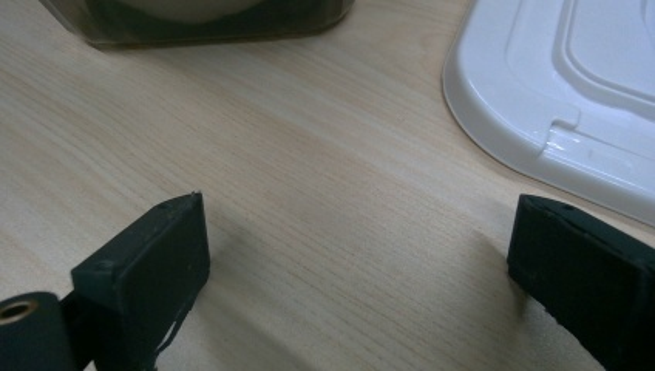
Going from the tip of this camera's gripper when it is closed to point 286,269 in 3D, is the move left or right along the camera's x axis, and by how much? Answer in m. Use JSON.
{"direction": "left", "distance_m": 0.021}

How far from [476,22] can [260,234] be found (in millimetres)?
115

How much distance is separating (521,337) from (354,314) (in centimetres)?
4.5

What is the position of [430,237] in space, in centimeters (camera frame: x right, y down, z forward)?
(3.1, 1.6, 10.2)

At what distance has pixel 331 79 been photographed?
13.2 centimetres

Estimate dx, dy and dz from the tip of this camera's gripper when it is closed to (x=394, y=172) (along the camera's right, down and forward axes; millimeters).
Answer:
(14, -11, 0)

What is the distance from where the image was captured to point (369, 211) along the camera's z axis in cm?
10.7

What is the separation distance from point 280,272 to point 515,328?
0.218 feet

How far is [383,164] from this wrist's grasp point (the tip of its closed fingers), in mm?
17

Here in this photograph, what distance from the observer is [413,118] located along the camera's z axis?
123 mm

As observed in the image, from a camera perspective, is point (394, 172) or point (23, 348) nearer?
point (23, 348)

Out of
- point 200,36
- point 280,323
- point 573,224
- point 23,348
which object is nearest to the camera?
point 23,348

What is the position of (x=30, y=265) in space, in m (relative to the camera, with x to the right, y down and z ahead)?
(-0.088, 0.024, 0.099)

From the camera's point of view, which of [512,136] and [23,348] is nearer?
[23,348]

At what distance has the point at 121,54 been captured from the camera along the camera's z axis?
140 mm

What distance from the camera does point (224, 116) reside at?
124 mm

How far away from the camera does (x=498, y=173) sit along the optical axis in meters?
0.11

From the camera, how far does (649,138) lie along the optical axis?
110mm

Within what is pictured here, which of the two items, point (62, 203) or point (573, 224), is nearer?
point (573, 224)

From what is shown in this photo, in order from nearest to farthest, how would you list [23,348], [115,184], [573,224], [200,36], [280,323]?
[23,348] → [573,224] → [280,323] → [115,184] → [200,36]

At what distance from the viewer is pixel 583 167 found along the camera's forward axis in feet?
0.34

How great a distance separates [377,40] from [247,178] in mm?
82

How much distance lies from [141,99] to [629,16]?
19.5 centimetres

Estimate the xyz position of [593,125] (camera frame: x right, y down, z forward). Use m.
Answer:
(0.089, -0.020, 0.111)

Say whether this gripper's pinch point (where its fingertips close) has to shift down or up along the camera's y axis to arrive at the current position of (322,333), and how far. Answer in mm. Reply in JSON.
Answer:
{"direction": "down", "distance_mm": 33}

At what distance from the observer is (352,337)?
9.0cm

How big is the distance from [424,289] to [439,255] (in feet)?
0.04
